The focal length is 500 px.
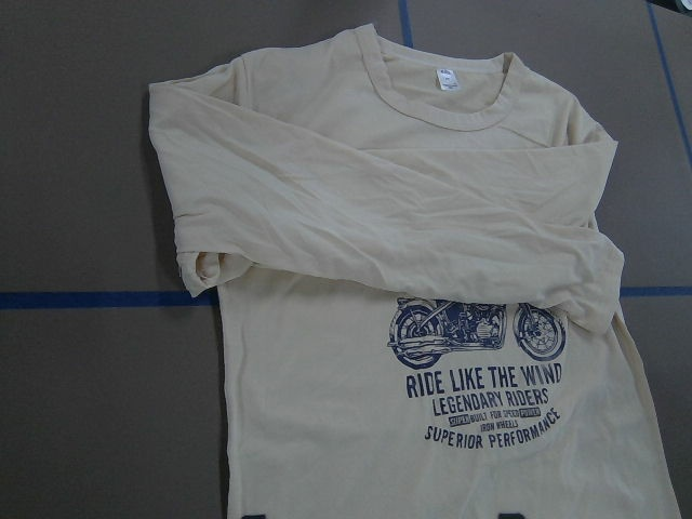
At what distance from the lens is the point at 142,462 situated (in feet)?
0.973

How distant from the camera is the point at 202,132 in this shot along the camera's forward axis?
36.3 centimetres

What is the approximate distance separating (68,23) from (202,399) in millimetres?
274

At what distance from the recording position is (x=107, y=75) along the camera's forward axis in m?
0.348

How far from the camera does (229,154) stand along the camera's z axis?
1.212 feet

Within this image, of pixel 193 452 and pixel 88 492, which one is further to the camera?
pixel 193 452

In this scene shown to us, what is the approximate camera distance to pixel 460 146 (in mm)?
466

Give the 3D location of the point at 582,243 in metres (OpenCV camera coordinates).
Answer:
(0.215, -0.017, 0.458)

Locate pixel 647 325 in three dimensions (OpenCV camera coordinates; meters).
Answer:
(0.304, 0.064, 0.507)

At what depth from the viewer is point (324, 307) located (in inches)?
14.48

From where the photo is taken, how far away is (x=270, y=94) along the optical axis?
39.9cm

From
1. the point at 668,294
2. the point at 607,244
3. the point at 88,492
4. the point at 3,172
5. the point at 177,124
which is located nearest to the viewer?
the point at 88,492

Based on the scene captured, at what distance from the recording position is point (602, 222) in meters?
0.522

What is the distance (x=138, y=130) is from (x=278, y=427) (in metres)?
0.224

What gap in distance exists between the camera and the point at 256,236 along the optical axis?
34.4 centimetres

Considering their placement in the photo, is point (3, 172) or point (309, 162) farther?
point (309, 162)

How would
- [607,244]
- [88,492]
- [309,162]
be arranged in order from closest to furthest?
[88,492], [309,162], [607,244]

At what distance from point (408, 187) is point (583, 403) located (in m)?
0.244

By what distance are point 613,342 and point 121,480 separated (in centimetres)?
42.7

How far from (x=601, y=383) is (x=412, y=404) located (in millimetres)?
199

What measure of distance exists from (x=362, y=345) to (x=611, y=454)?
254mm

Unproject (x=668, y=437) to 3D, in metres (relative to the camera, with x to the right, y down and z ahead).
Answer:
(0.309, 0.168, 0.480)
